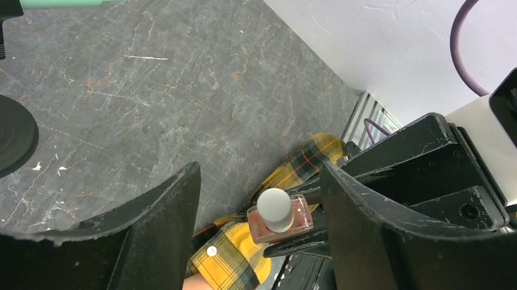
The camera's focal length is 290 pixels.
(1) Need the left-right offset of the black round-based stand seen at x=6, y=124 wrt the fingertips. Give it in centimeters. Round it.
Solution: 30 cm left, roughly.
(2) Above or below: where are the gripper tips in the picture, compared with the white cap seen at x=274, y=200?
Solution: The gripper tips appear above the white cap seen at x=274, y=200 in the picture.
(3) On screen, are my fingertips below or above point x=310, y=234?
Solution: The fingertips appear above point x=310, y=234 in the image.
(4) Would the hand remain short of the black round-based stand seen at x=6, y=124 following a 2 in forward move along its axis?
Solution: yes
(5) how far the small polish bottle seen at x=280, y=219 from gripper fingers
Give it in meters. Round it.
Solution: Close to 0.03 m.
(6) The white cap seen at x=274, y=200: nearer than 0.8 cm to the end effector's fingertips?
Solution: no
